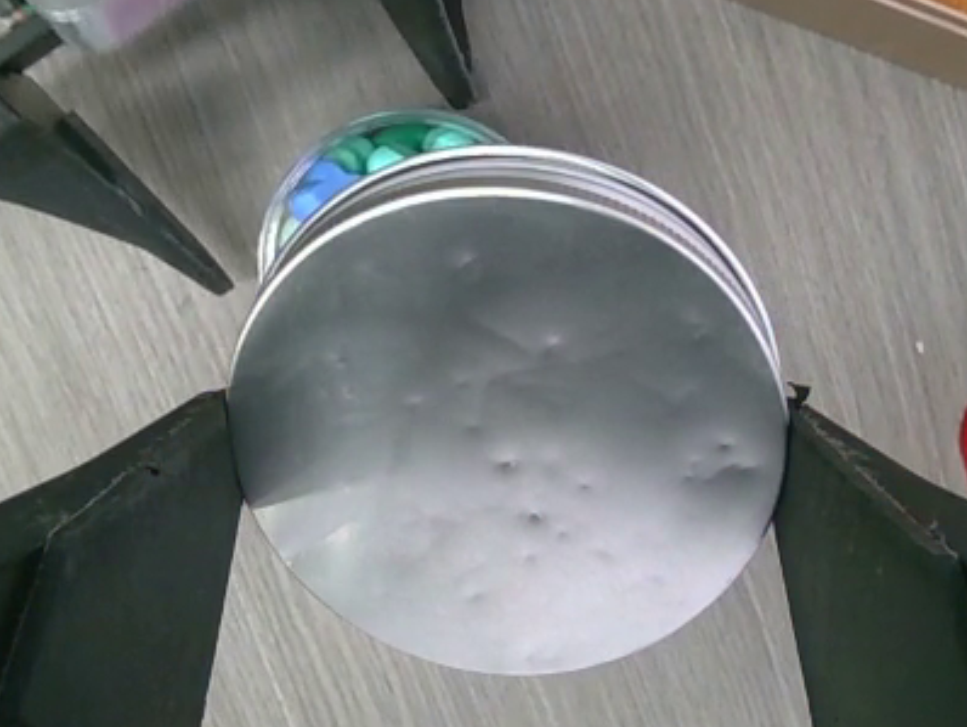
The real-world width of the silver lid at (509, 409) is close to 0.079 metres.
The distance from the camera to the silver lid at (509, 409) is 0.133 metres.
